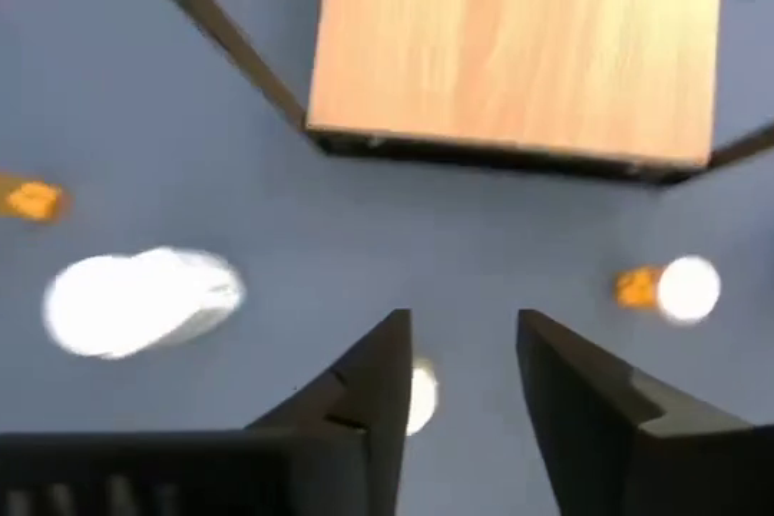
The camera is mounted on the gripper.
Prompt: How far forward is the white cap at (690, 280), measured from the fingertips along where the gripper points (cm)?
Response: About 8.5 centimeters

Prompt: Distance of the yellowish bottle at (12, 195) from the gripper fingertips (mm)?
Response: About 277 millimeters

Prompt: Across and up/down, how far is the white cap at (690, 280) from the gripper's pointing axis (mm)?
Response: Right: 102 millimeters, down: 20 millimeters

